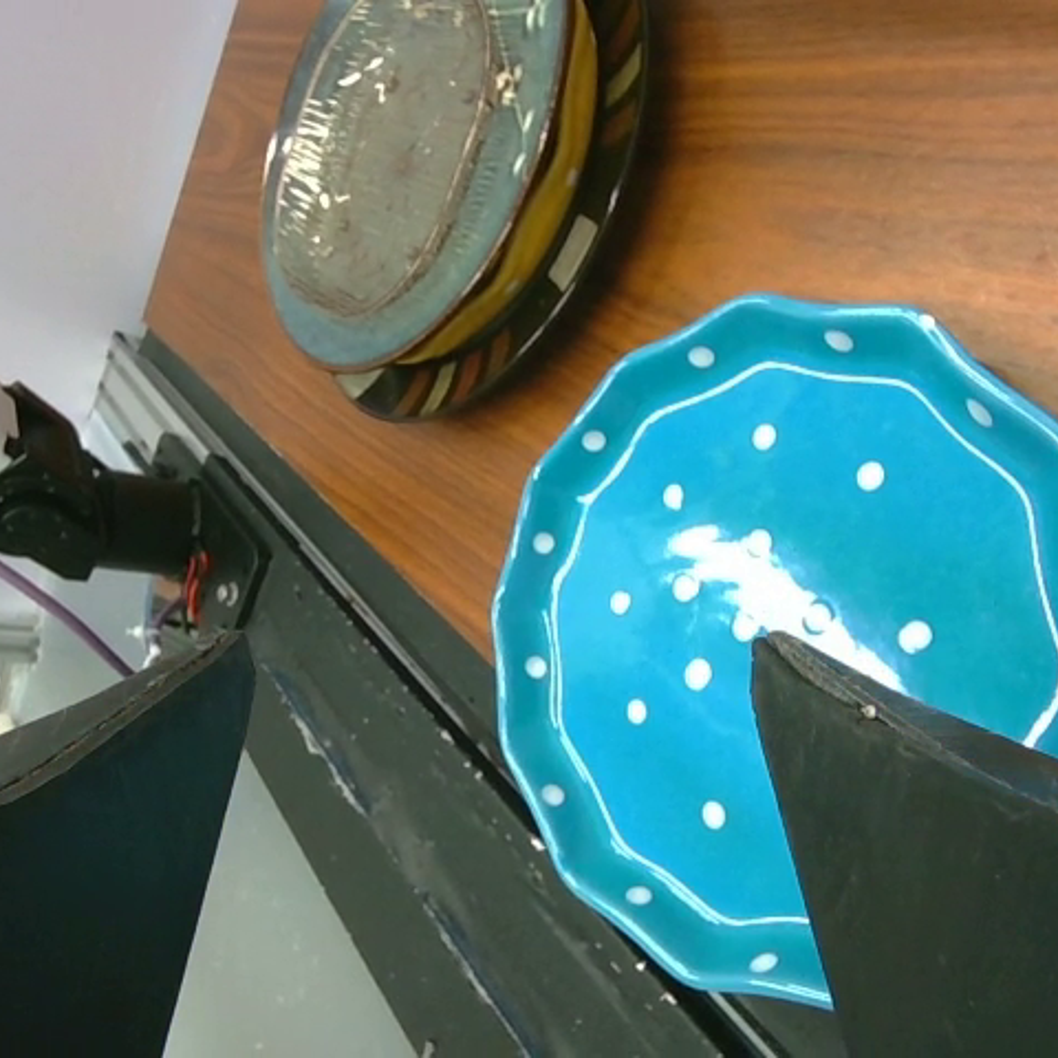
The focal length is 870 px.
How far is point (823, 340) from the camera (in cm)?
24.3
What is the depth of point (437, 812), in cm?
36.3
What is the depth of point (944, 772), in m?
0.085
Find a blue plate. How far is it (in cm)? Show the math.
Pixel: (799, 468)
Opposite edges: (547, 839), (1037, 408)
Apparent size = √((1037 - 547)² + (839 - 408)²) = 653 px
Real size ≈ 19.1 cm
Distance from the camera = focal length × real size / apparent size = 870 × 19.1 / 653 = 25.4 cm
